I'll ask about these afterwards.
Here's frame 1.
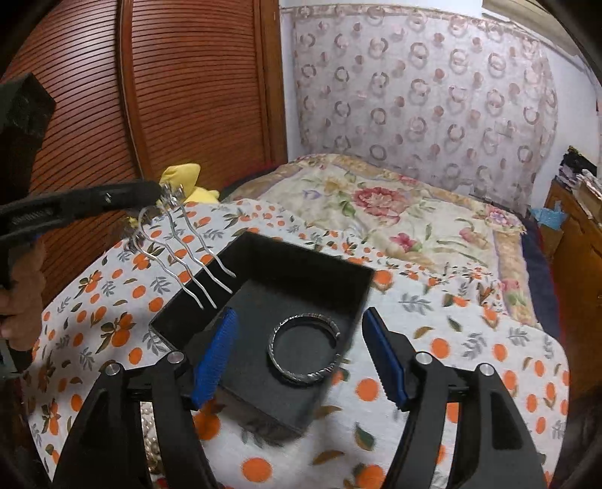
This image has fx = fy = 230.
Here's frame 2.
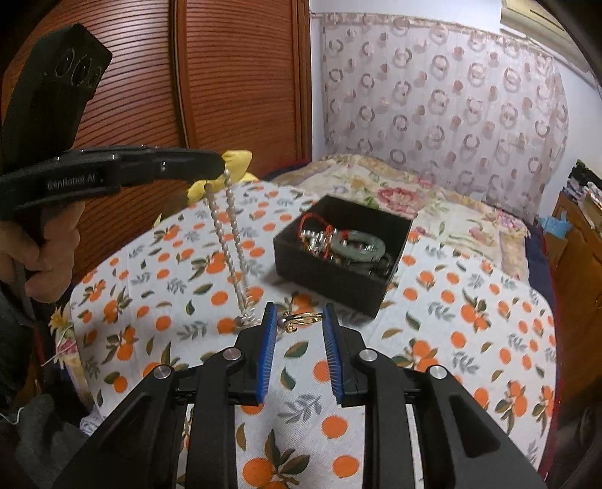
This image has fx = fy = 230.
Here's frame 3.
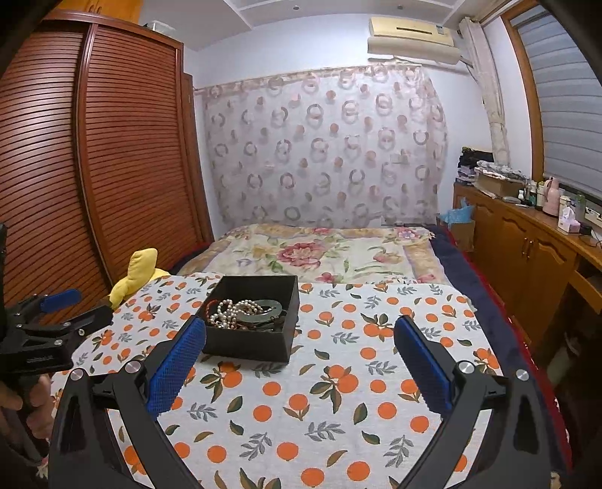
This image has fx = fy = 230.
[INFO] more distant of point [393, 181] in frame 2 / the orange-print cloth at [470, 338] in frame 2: point [393, 181] in frame 2
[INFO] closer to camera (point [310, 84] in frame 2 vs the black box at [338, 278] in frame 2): the black box at [338, 278] in frame 2
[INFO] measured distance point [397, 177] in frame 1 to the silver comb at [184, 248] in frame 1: 1164 mm
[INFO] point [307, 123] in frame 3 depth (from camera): 1850 mm
